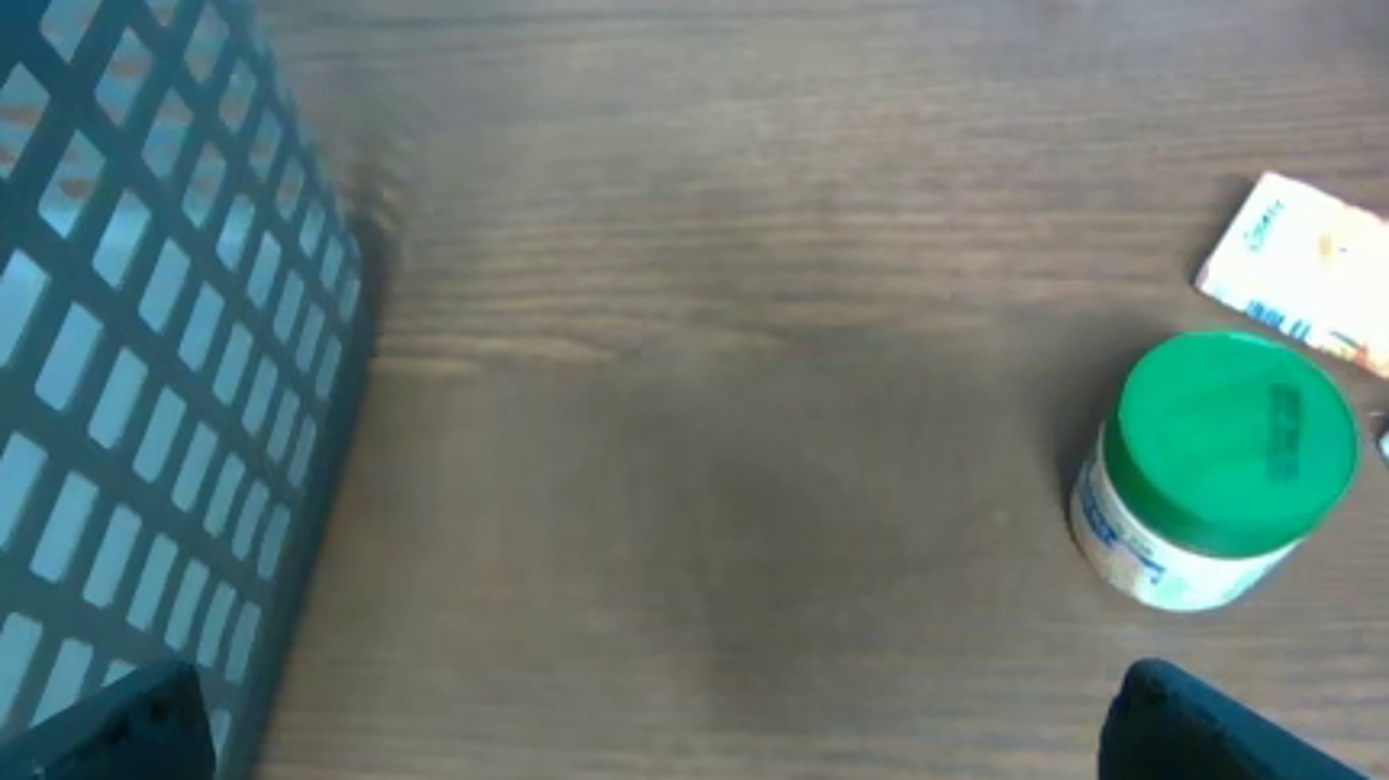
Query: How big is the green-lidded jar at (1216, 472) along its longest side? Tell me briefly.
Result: 9.5cm or so.
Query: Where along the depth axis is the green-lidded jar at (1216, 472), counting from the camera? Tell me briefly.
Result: That's 30.3cm.
